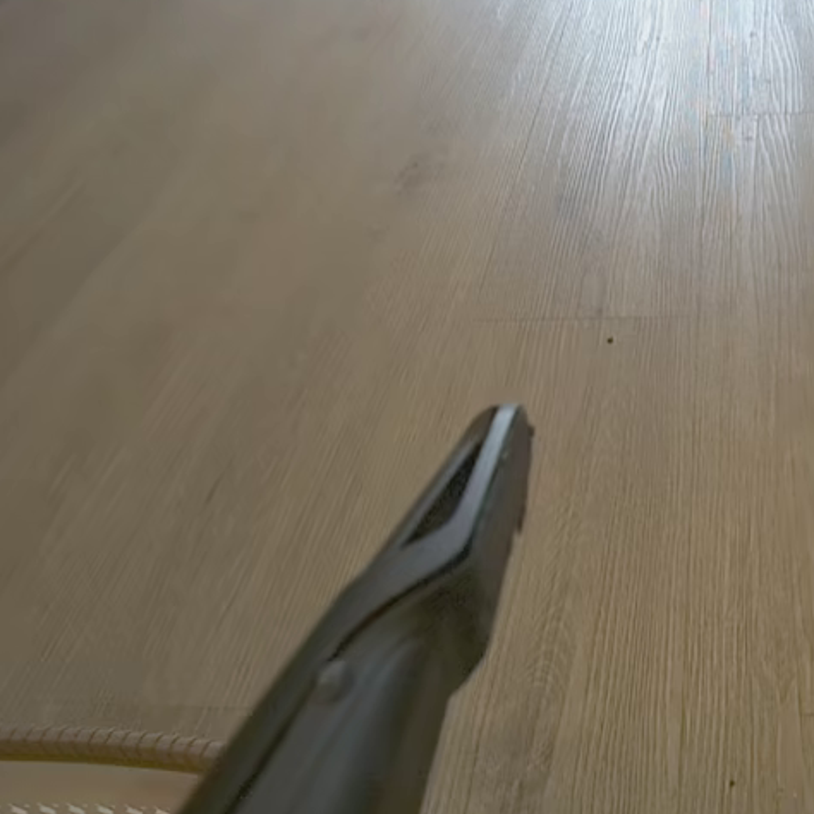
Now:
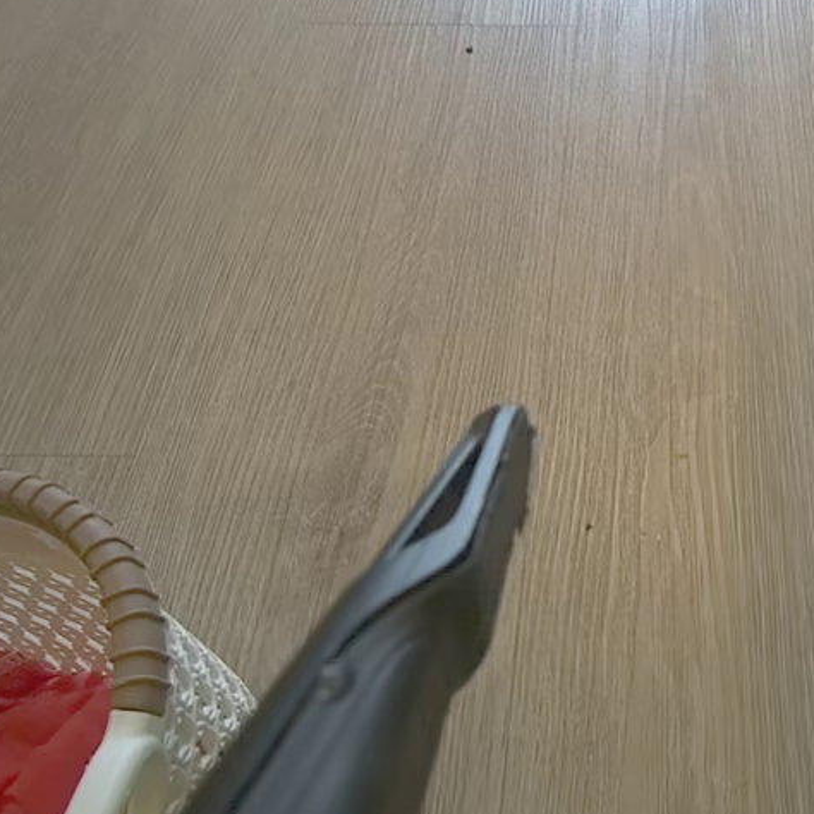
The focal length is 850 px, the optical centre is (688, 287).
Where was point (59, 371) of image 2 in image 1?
[284, 631]
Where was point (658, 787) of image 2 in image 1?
out of view
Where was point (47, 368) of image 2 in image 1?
[275, 628]
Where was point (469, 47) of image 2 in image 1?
[609, 336]
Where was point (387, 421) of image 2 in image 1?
[556, 681]
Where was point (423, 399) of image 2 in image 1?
[585, 660]
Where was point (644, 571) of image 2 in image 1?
out of view
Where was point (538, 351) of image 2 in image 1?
[680, 615]
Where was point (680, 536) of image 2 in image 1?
out of view
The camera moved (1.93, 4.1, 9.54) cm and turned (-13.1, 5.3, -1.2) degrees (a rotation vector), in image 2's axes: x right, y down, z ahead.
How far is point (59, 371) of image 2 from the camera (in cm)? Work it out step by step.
In image 1: (284, 631)
Lens distortion: too large to triangulate
Depth by eye ≈ 40.6 cm
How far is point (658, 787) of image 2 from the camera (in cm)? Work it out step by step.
In image 1: out of view, so can't triangulate
Depth by eye ≈ 30.4 cm
